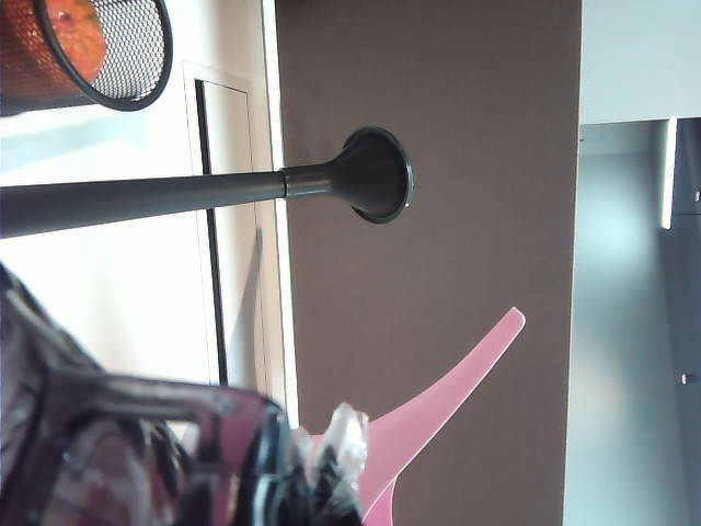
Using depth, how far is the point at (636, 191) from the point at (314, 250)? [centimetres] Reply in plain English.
Measured in 3D, the distance from the point at (636, 191) to the point at (314, 250) is 415.0 centimeters.
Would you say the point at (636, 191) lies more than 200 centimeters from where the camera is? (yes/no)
Yes
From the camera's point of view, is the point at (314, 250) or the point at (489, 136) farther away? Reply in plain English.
Between the point at (314, 250) and the point at (489, 136), the one that lies farther from the camera is the point at (314, 250).
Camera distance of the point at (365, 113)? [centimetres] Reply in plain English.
The depth at the point at (365, 113) is 55.5 centimeters.
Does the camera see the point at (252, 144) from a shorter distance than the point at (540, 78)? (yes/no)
No
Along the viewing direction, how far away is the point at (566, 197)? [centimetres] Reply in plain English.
Relative to the camera, the point at (566, 197) sits at a depth of 48.5 centimeters.
